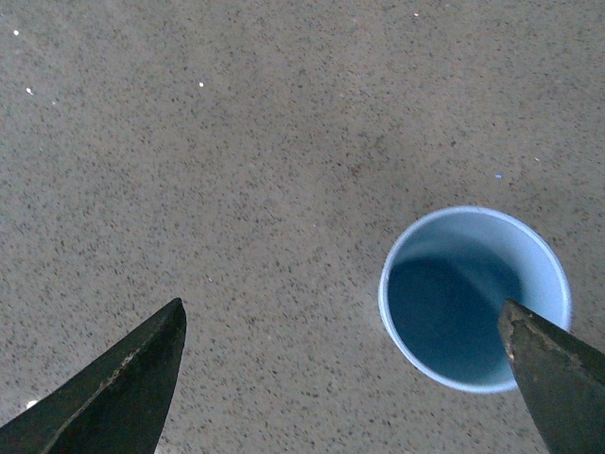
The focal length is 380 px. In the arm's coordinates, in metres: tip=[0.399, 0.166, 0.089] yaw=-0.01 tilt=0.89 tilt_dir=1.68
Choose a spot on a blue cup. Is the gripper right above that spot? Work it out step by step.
Blue cup: at (433, 316)
Going straight down, the gripper lands at: (344, 348)
Offset right in the image ~ 0.061 m
Offset up in the image ~ 0.022 m
Image right, in the arm's axes = (cos(yaw), sin(yaw)) = (cos(-0.01), sin(-0.01)) = (1.000, -0.010)
Image up, in the arm's axes = (-sin(yaw), cos(yaw)) = (0.010, 1.000)
Move = offset right * image right + offset up * image up = 0.061 * (1.000, -0.010) + 0.022 * (0.010, 1.000) = (0.061, 0.021) m
Goal = tip + move = (0.399, 0.166) + (0.061, 0.021) = (0.460, 0.187) m
Length of the move = sqrt(0.061**2 + 0.021**2) = 0.065 m
Lined up (within 0.02 m)? 0.065 >= 0.02, so no
